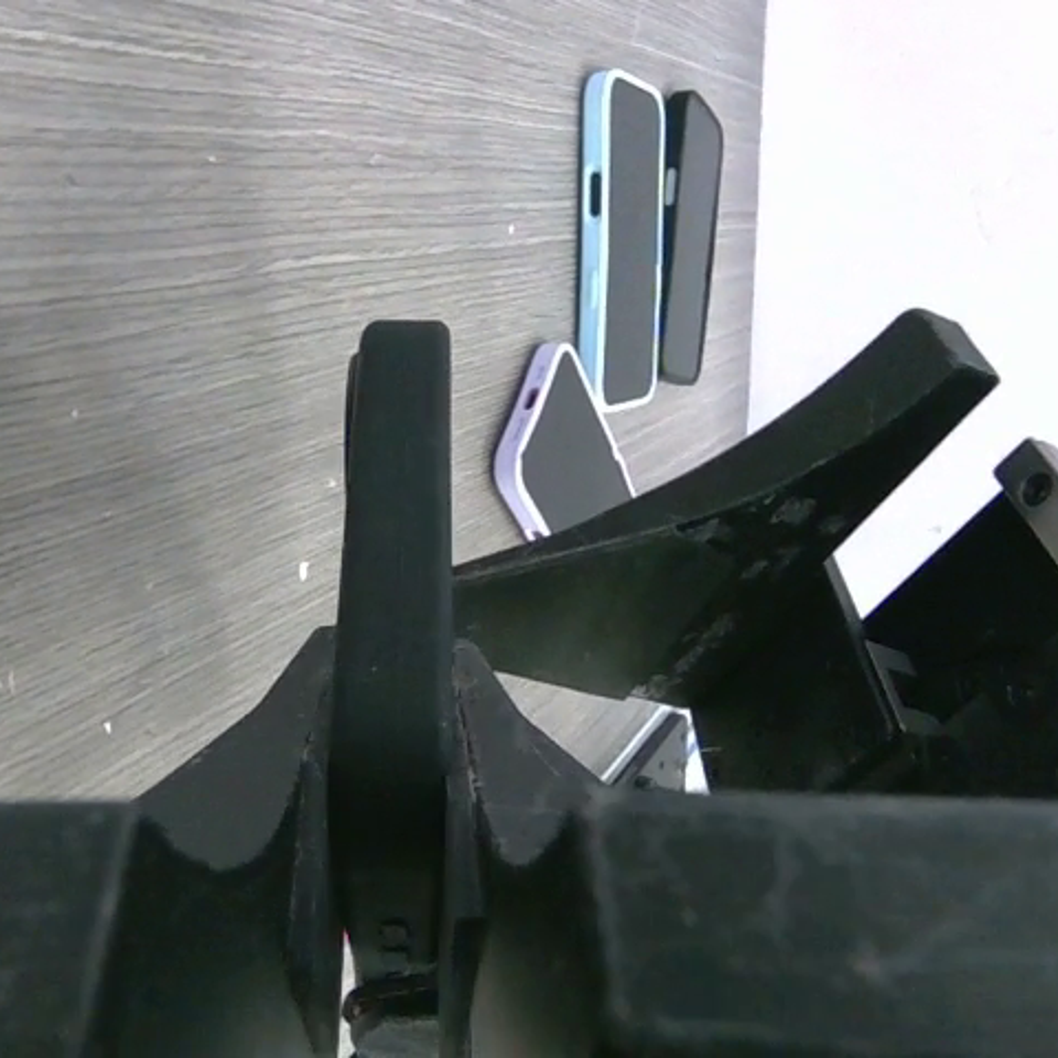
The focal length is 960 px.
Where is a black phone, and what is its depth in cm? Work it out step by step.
Location: (693, 131)
Opposite edges: (687, 384), (696, 94)
Apparent span = sqrt((696 - 687)^2 + (384 - 94)^2) = 290 px
True span: about 15.5 cm
Depth = focal length * true span / apparent span = 960 * 15.5 / 290 = 51.3 cm
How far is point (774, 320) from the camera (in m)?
0.709
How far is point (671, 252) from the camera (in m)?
0.500
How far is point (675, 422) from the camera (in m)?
0.574
